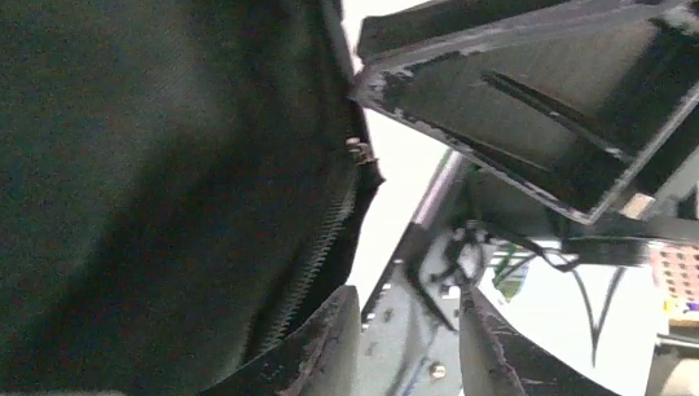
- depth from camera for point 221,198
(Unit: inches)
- 7.6in
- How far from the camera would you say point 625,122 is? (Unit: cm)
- 15.6cm
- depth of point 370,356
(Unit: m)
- 0.323m
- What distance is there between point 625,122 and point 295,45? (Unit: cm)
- 11.4cm
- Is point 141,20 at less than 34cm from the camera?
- yes
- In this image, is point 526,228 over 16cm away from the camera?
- yes
